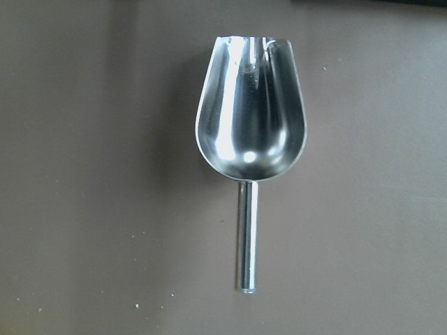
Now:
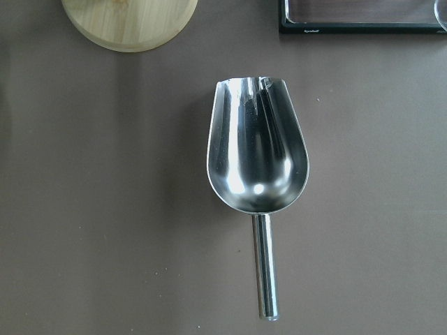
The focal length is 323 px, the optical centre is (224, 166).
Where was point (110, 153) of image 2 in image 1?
[96, 105]
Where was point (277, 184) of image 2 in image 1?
[270, 153]
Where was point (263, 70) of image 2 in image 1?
[269, 30]
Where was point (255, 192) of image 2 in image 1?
[245, 160]
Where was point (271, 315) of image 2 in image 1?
[247, 287]
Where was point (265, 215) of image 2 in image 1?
[253, 182]
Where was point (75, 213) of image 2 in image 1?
[55, 164]
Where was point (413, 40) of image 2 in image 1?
[434, 13]
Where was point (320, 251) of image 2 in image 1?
[308, 230]
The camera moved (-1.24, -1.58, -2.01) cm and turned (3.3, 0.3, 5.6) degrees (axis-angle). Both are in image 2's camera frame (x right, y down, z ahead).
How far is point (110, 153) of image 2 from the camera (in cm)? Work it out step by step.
Same point in image 1: (96, 105)
Lens distortion: small
Corrected for the turn = (96, 105) rotated by (-3.3, -0.3, -5.6) degrees = (91, 137)
Parallax in x = 91 − 110 = -19 px
Pixels from centre = 91 − 224 = -133 px
Depth = (focal length × move right − pixels from centre × move ahead) ÷ parallax = (323 × (-1.24) − (-133) × (-2.01)) ÷ (-19) = (-400.52 − 267.33) ÷ (-19) = -667.85 ÷ (-19) = 35.1 cm
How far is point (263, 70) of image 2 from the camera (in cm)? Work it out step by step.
Same point in image 1: (269, 30)
Lens distortion: small
Corrected for the turn = (269, 30) rotated by (-3.3, -0.3, -5.6) degrees = (254, 48)
Parallax in y = 48 − 70 = -22 px
Pixels from centre = 48 − 166 = -118 px
Depth = (focal length × move down − pixels from centre × move ahead) ÷ parallax = (323 × (-1.58) − (-118) × (-2.01)) ÷ (-22) = (-510.34 − 237.18) ÷ (-22) = -747.52 ÷ (-22) = 34.0 cm
